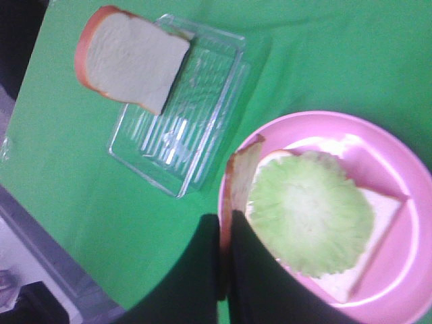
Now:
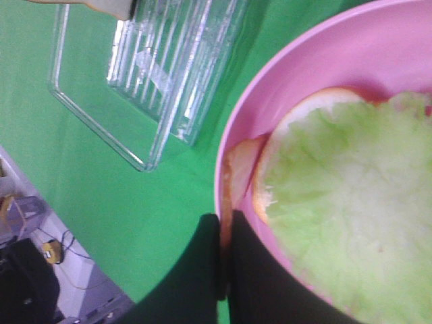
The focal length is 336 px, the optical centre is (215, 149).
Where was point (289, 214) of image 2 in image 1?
[262, 218]
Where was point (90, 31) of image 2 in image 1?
[129, 120]
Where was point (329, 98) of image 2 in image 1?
[278, 154]
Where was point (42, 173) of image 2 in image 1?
[64, 225]
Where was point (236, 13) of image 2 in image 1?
[228, 114]
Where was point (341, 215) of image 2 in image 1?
[288, 214]
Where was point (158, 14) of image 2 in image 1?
[179, 113]
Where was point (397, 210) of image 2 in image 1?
[313, 207]
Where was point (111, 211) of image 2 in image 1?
[129, 246]
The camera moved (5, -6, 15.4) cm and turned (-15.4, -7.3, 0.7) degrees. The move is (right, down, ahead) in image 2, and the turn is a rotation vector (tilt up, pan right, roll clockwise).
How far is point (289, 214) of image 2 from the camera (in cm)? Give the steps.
Match in image 1: (262, 218)
Lens distortion: small
Without the rotation = (262, 218) rotated by (15.4, 7.3, -0.7) degrees = (306, 126)
Disparity in y = 126 − 214 = -88 px
Pixels from centre = 126 − 149 = -23 px
Depth = (focal length × move down − pixels from centre × move ahead) / disparity = (336 × (-6) − (-23) × 15.4) / (-88) = (-2016 − (-354.2)) / (-88) = -1661.8 / (-88) = 18.9 cm
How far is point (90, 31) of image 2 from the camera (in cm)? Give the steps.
Match in image 1: (129, 120)
Lens distortion: small
Without the rotation = (129, 120) rotated by (15.4, 7.3, -0.7) degrees = (169, 27)
Disparity in x = 169 − 90 = 79 px
Pixels from centre = 169 − 215 = -46 px
Depth = (focal length × move right − pixels from centre × move ahead) / disparity = (336 × 5 − (-46) × 15.4) / 79 = (1680 − (-708.4)) / 79 = 2388.4 / 79 = 30.2 cm
